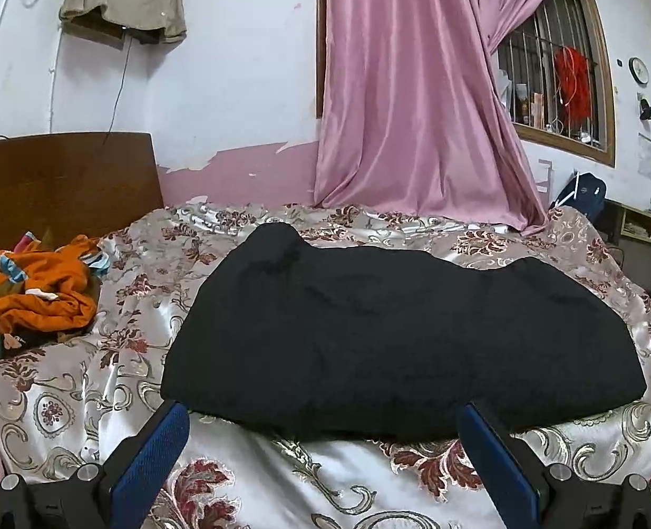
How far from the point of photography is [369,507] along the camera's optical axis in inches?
8.29

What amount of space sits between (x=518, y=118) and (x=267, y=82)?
1305 mm

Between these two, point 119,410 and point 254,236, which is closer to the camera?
point 119,410

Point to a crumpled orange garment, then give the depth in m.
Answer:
[45,297], 0.458 m

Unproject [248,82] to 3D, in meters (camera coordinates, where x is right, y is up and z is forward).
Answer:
(-0.372, 0.914, 1.400)

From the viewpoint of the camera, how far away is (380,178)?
1.434m

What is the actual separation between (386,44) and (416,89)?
255 millimetres

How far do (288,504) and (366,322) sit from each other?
0.538ft

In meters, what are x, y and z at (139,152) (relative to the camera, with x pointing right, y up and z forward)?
(-0.884, 0.571, 1.328)

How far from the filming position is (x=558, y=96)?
131.6 centimetres

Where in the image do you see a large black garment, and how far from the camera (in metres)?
[397, 334], 0.264 metres

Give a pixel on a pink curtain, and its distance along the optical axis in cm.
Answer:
(408, 91), 129.8 cm

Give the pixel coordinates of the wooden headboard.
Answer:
(33, 191)

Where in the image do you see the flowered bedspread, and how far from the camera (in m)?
[329, 512], 0.205 m

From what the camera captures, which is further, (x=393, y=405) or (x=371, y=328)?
(x=371, y=328)

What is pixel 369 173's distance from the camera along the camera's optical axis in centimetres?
141.1

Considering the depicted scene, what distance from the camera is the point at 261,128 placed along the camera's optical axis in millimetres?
1472

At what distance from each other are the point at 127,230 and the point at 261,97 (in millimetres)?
869

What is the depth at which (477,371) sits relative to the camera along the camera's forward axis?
241 mm

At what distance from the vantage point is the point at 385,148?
4.487 feet

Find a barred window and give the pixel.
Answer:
[555, 85]

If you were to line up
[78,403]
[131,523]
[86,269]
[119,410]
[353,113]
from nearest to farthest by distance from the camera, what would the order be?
[131,523] < [119,410] < [78,403] < [86,269] < [353,113]

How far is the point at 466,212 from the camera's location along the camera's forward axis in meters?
1.388
